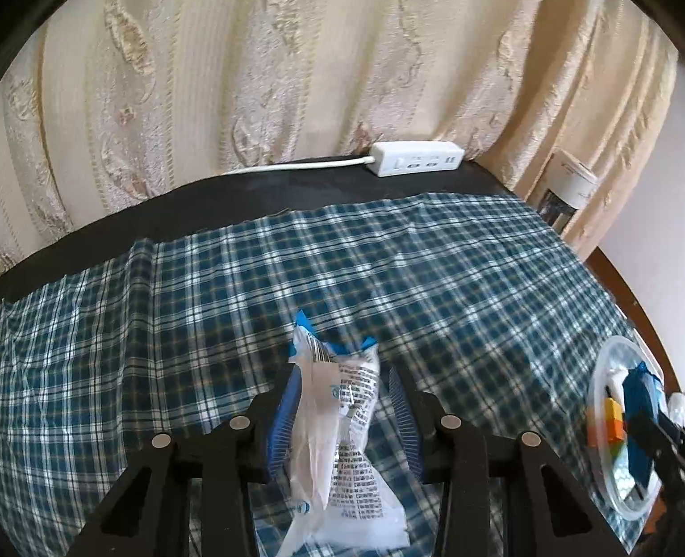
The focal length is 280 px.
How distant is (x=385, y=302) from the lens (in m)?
0.227

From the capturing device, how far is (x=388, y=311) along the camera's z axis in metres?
0.222

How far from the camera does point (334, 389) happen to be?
0.398ft

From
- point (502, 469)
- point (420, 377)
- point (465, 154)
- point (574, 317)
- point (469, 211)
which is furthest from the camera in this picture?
point (465, 154)

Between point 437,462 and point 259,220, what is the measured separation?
26.7cm

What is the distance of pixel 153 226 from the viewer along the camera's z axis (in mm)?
254

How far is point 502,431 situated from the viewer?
0.159m

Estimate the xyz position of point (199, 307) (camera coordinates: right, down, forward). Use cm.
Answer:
(-11.6, 2.2, 20.1)

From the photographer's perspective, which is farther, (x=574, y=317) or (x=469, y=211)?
(x=469, y=211)

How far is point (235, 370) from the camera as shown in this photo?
6.81 inches

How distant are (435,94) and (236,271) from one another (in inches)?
14.45

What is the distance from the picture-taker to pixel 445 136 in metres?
0.395

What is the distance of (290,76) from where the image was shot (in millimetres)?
242

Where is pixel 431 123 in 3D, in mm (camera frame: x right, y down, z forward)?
(139, -248, 372)

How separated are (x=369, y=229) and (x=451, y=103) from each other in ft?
0.892

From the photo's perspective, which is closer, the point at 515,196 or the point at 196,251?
the point at 196,251

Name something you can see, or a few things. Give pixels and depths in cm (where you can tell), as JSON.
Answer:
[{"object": "clear bowl", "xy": [614, 499]}, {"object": "plaid cloth", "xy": [167, 324], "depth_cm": 18.6}, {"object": "plaid tablecloth", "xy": [434, 271], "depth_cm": 26.0}, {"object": "upright white packet", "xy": [342, 427]}]

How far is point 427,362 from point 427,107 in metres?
0.361
